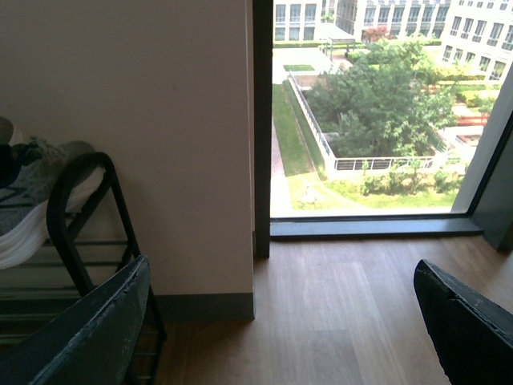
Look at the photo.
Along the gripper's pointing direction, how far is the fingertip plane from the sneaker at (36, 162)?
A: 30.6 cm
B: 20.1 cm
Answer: A
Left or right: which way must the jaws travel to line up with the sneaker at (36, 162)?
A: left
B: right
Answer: A
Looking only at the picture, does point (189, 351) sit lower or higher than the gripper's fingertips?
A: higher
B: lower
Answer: B
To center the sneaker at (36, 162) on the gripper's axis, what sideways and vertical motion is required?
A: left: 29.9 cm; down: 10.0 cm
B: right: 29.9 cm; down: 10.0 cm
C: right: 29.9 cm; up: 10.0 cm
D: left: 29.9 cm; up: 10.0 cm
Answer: A
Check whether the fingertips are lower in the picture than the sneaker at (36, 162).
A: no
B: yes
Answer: B
